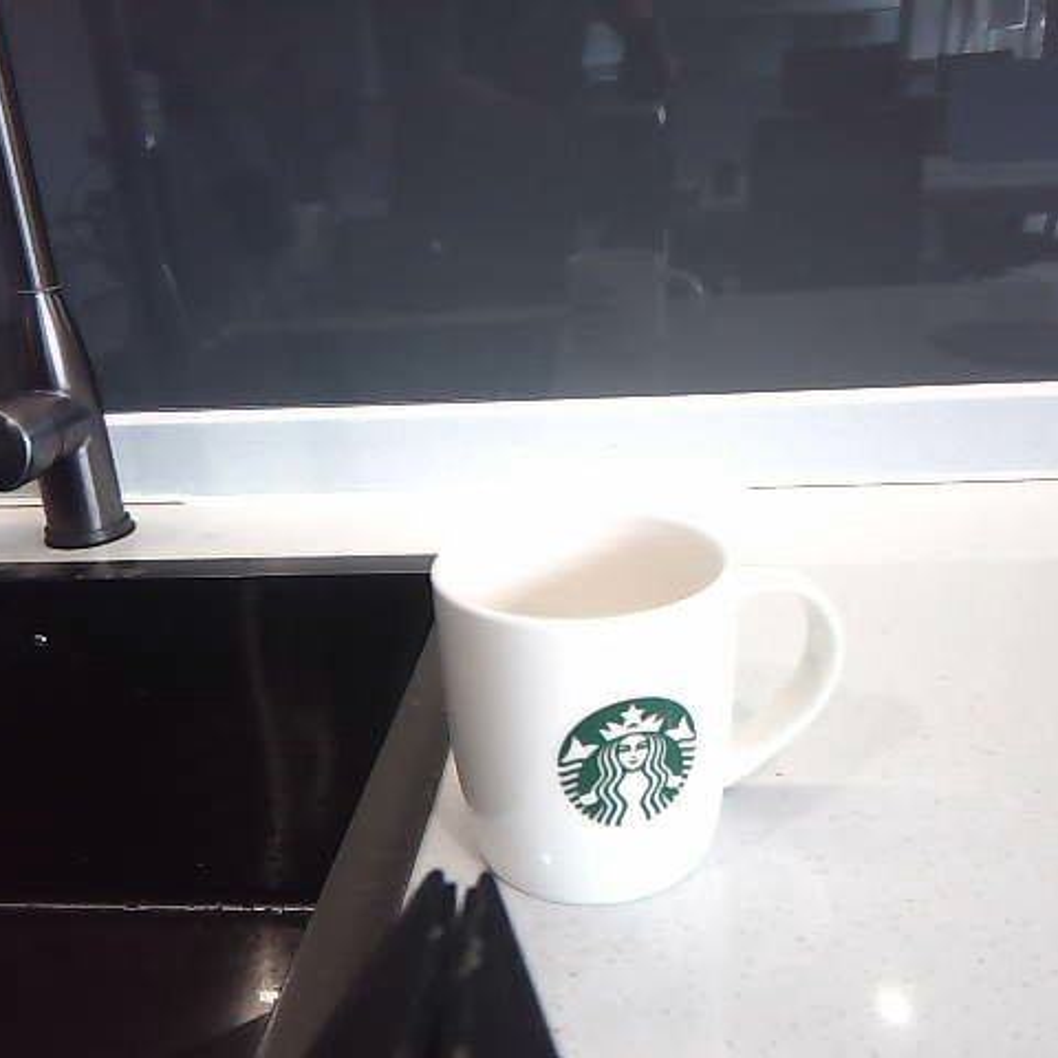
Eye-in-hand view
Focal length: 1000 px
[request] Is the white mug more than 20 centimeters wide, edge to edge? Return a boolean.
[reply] False
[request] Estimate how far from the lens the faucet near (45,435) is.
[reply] 53.3 centimeters
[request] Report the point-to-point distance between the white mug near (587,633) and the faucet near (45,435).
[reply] 40.7 centimeters
